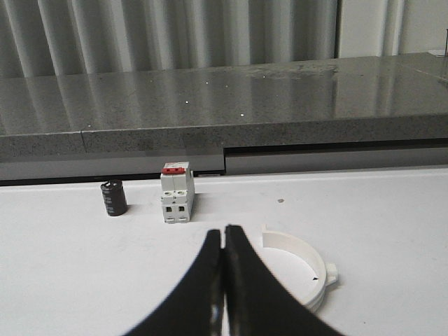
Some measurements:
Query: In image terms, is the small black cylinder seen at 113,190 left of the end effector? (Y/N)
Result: Y
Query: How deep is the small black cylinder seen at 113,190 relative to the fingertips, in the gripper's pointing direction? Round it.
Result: Looks like 13in.
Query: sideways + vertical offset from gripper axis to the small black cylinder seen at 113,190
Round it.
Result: Move the gripper 6in left and 6in down.
